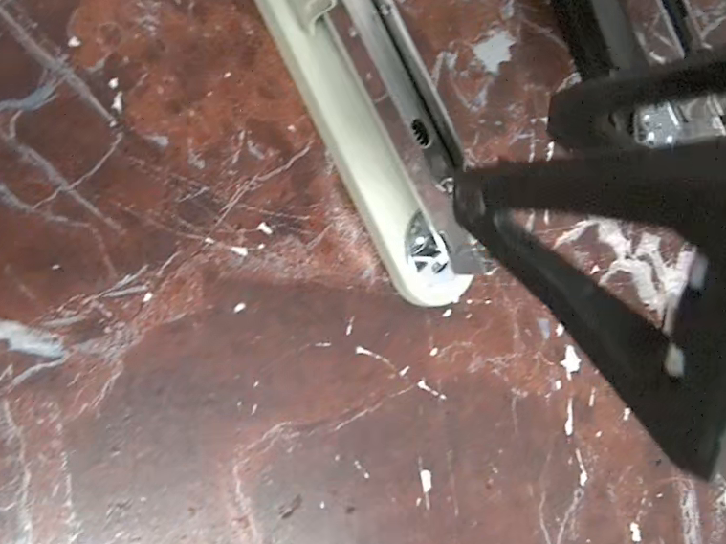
**Question:** What depth would a depth sensor at the camera report for pixel (669, 79)?
**Answer:** 0.183 meters

**Question:** What's the distance from my viewpoint to pixel (497, 238)?
**Answer:** 0.171 meters

**Question:** From where this photo was taken, how far away is pixel (482, 543)?
**Answer:** 0.267 meters

**Question:** Could you check which is nearer to the camera, pixel (33, 503) or pixel (434, 188)?
**Answer:** pixel (33, 503)

